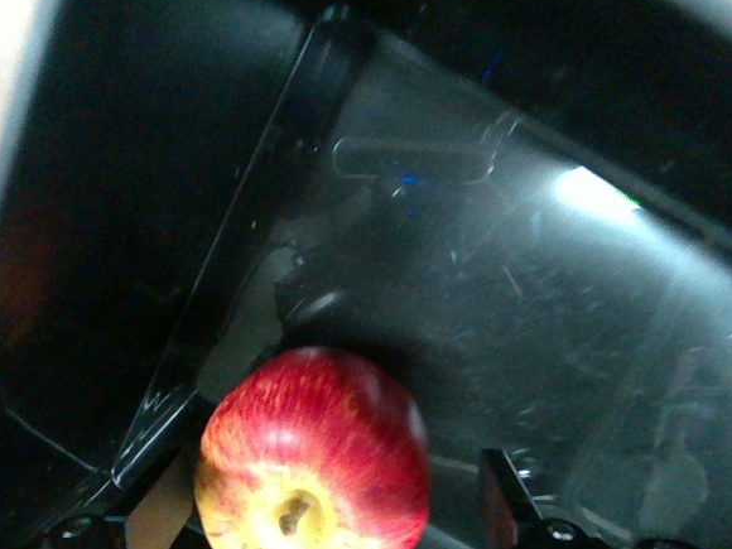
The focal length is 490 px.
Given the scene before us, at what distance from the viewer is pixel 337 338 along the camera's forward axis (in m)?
0.190

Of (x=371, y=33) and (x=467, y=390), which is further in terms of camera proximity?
(x=467, y=390)

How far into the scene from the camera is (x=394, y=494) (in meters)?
0.130

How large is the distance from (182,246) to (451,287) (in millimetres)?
95

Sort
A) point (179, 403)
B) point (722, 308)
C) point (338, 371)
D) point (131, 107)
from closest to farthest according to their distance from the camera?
point (131, 107) < point (338, 371) < point (722, 308) < point (179, 403)

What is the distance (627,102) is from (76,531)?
15.2 centimetres

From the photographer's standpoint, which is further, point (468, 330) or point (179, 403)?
point (179, 403)

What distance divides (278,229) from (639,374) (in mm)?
144

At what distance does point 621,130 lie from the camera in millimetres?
132

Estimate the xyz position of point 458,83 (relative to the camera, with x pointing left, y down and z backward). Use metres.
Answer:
(-0.031, -0.063, -0.163)

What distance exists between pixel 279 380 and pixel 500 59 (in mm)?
107

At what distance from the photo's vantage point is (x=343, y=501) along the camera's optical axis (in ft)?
0.420

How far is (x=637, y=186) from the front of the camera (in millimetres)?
164

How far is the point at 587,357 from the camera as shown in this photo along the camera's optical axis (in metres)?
0.179

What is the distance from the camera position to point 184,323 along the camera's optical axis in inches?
7.71

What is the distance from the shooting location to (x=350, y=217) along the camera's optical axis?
7.03 inches

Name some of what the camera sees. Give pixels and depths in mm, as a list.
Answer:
- apple (314,468): 128 mm
- box wall (211,172): 154 mm

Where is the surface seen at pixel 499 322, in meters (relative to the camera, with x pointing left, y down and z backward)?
(-0.049, 0.018, -0.180)
